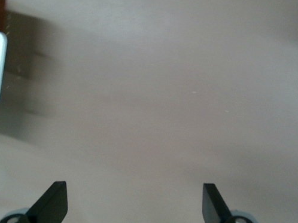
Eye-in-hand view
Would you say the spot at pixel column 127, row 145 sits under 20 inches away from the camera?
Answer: No.
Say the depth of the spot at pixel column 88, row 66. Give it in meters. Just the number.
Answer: 0.624
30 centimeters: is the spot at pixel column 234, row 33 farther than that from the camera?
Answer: Yes.
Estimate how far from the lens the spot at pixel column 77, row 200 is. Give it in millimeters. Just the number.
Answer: 711
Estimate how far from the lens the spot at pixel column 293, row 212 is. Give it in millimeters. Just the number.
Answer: 609
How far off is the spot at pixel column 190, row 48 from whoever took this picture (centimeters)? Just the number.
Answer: 57.3
